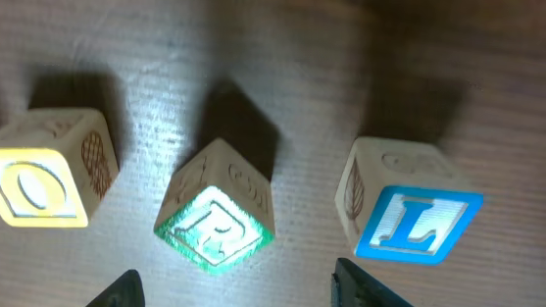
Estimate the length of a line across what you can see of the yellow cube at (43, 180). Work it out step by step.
Physical size ≈ 4.1 cm
Endpoints: (42, 109), (45, 226)
Size in pixels = sqrt((45 - 42)^2 + (226 - 109)^2) = 117 px
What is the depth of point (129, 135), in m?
0.12
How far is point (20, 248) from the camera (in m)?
0.16
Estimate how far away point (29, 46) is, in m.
0.10
